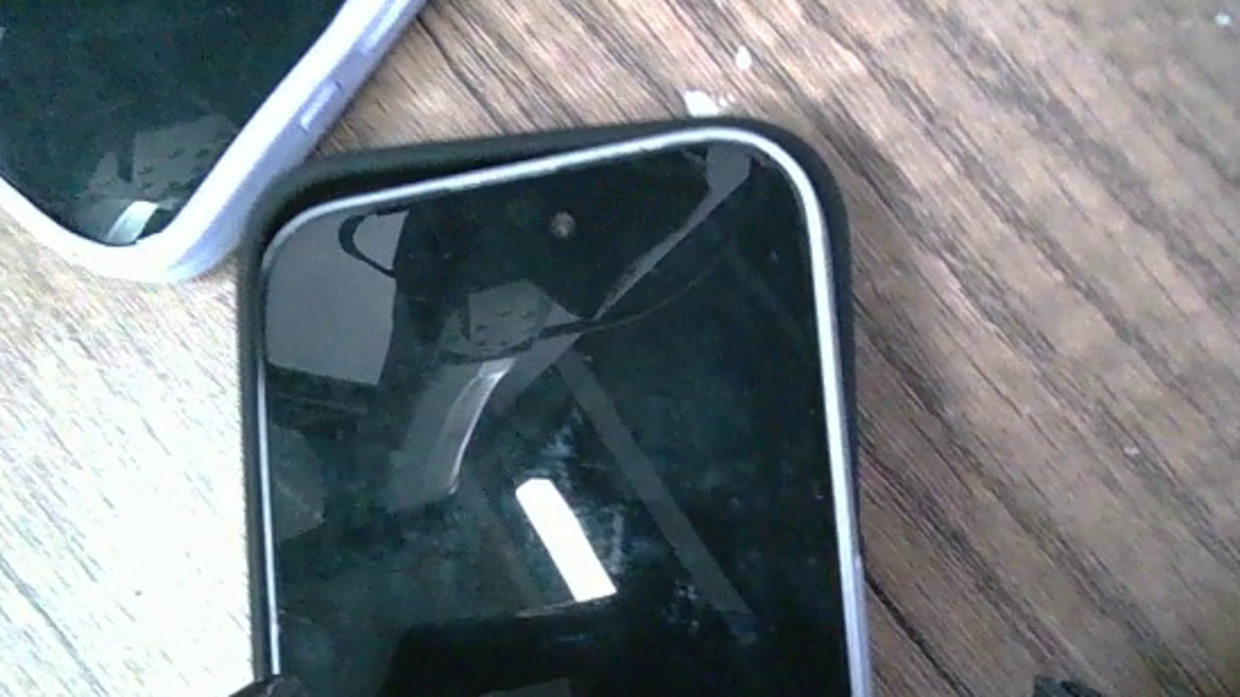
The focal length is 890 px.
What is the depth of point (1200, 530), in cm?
10.9
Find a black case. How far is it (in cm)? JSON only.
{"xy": [351, 175], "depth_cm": 10.5}
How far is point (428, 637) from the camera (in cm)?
10.5
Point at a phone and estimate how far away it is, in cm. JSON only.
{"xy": [548, 367], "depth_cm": 10.1}
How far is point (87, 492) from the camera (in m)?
0.126
